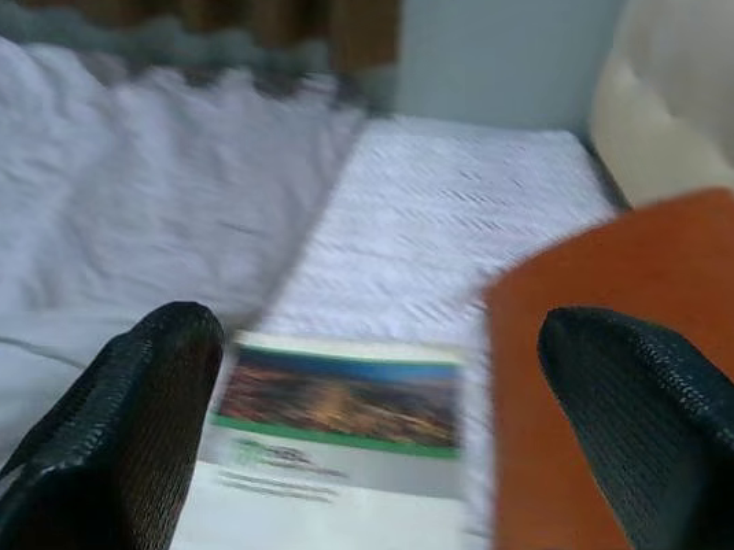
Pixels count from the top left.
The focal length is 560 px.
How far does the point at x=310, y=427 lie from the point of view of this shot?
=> ~43.4cm.
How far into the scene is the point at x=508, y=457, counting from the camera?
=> ~37.1cm.
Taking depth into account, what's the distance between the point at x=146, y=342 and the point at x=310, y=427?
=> ~37.1cm.
